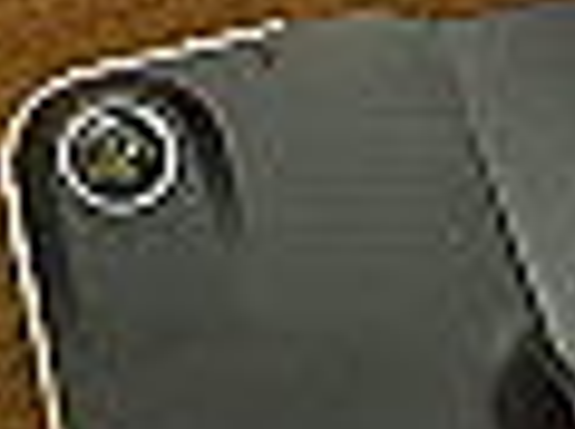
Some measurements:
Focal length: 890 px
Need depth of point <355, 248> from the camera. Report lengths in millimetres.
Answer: ~441 mm.
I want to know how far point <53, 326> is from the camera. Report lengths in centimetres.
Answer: ~43.2 cm.
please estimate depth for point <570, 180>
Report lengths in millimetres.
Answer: ~482 mm.
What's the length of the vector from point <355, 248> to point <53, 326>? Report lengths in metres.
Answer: ~0.142 m.
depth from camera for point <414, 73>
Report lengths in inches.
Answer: ~18.5 in.
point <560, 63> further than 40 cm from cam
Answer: Yes.
